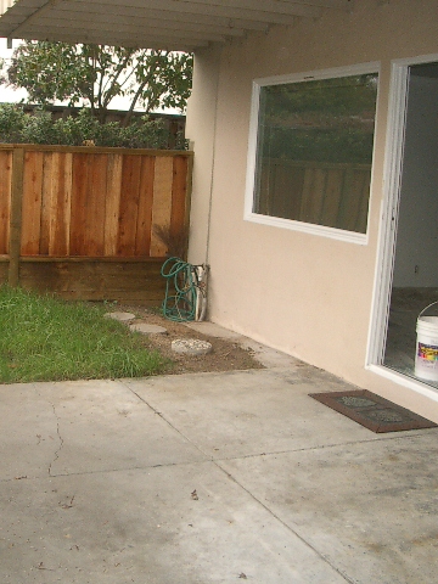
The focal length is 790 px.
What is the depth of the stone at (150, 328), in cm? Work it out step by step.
Edges: (129, 327), (166, 330)
Actual size ≈ 34.0 cm
Apparent size = √((166 − 129)² + (330 − 327)²) = 37 px
Depth = focal length × actual size / apparent size = 790 × 34.0 / 37 = 725.9 cm
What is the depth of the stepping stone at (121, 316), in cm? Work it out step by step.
Edges: (105, 313), (134, 319)
Actual size ≈ 28.7 cm
Apparent size = √((134 − 105)² + (319 − 313)²) = 30 px
Depth = focal length × actual size / apparent size = 790 × 28.7 / 30 = 755.8 cm
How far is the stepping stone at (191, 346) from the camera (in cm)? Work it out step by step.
Edges: (170, 346), (212, 348)
Actual size ≈ 33.4 cm
Apparent size = √((212 − 170)² + (348 − 346)²) = 42 px
Depth = focal length × actual size / apparent size = 790 × 33.4 / 42 = 628.2 cm
